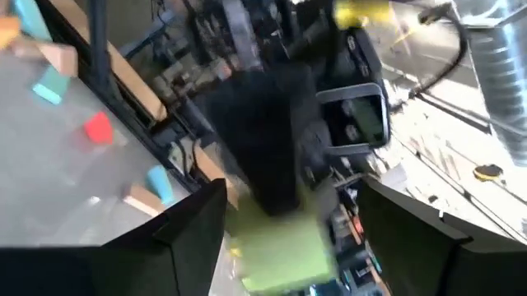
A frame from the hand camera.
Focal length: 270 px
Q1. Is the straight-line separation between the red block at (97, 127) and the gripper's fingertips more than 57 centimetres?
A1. no

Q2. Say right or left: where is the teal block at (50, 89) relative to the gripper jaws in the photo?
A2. left

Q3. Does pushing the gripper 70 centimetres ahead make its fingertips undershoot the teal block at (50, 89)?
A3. no

